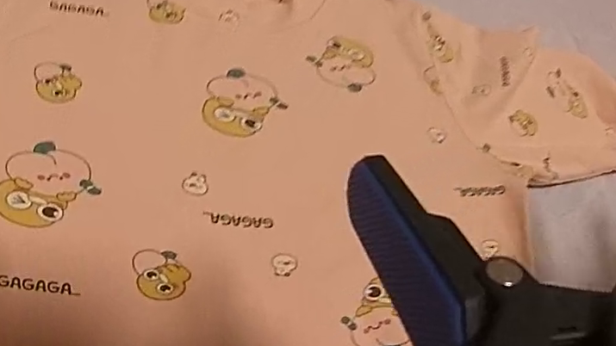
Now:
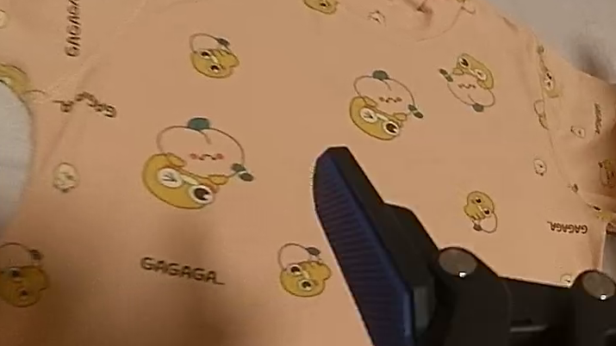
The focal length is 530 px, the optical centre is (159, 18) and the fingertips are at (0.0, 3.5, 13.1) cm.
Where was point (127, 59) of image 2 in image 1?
out of view
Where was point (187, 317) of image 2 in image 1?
[47, 328]
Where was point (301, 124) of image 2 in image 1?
[152, 134]
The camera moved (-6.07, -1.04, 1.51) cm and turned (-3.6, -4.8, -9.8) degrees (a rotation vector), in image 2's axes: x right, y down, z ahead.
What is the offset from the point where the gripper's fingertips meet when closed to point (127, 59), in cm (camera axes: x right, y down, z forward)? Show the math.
Match in image 1: out of view, so can't triangulate
Depth by eye ~ 24.8 cm
Right of the camera = (x - centre x) * depth / focal length = (127 - 159) * 24.8 / 530 = -1.5 cm
Down from the camera = (y - centre y) * depth / focal length = (59 - 18) * 24.8 / 530 = 1.9 cm
From the fingertips = (right, down, depth) - fingertips = (-1.5, 1.9, 24.8) - (0.0, 3.5, 13.1) = (-1.5, -1.6, 11.7) cm
Between the fingers? no
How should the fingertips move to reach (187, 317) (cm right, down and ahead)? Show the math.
Match in image 1: (47, 328)
Lens distortion: too large to triangulate
Depth by eye ~ 18.2 cm
Right of the camera ~ 1.1 cm
Down from the camera ~ 11.6 cm
From the fingertips = (right, down, depth) - fingertips = (1.1, 11.6, 18.2) - (0.0, 3.5, 13.1) = (1.1, 8.1, 5.1) cm
Between the fingers? no
